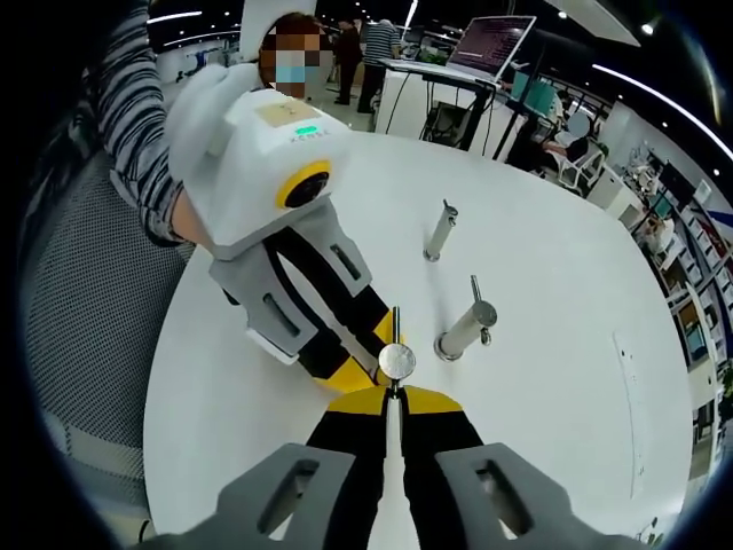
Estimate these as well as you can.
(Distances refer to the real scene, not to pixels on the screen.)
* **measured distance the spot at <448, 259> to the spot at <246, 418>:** 242 mm
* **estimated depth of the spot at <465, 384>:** 179 mm
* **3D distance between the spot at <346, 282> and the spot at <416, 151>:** 373 mm
